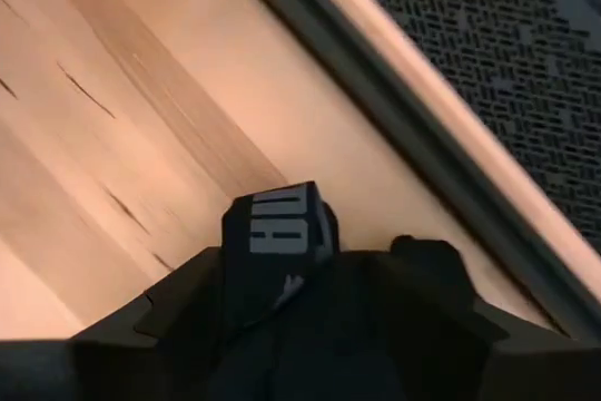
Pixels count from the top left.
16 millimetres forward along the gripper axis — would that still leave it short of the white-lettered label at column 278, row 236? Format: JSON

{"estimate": true}

